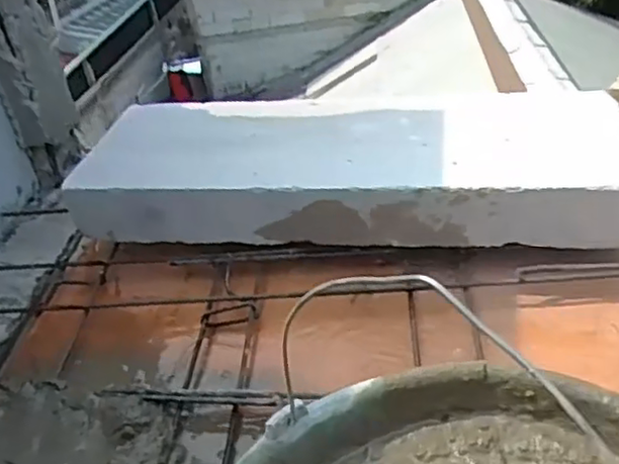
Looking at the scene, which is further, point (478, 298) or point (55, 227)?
point (55, 227)

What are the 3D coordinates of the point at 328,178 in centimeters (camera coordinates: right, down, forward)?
(1.9, -5.4, 69.2)

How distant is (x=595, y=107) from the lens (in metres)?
0.743

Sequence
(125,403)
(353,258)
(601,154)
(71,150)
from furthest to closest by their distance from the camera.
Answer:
(71,150)
(353,258)
(601,154)
(125,403)

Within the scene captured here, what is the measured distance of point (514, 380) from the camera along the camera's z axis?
1.221ft

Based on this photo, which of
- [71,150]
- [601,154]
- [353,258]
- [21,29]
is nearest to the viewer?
[601,154]

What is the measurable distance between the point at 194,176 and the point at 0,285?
288 mm

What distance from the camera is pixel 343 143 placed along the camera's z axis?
754 millimetres

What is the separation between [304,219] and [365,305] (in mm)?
114

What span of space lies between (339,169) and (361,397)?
1.208 feet

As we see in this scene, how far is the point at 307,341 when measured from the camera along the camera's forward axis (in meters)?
0.649

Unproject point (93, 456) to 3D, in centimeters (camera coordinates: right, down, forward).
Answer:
(-16.9, 17.6, 53.2)

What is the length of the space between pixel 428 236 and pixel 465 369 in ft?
1.099

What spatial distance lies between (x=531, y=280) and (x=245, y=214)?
300mm

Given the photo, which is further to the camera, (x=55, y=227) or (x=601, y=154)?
(x=55, y=227)

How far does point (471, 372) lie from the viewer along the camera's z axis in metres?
0.375

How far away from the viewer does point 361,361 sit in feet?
2.119

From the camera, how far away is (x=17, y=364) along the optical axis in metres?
0.664

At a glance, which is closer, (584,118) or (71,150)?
(584,118)

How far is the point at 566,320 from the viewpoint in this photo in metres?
0.629

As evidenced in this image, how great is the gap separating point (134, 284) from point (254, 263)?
0.154 meters

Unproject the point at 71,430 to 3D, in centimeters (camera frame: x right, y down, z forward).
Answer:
(-19.7, 16.4, 56.4)

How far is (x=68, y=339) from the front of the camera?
0.694 meters
